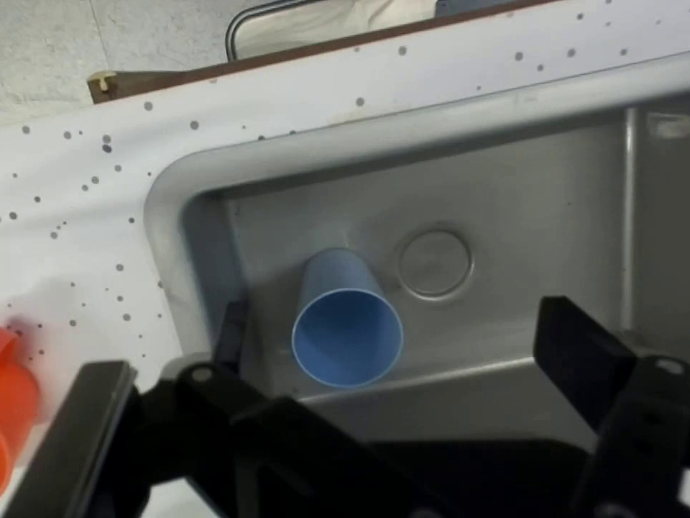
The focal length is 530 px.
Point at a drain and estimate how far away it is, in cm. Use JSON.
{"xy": [435, 260], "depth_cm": 27.5}
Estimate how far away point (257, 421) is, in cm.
9.0
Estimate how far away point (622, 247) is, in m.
0.265
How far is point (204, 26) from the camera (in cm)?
68.9
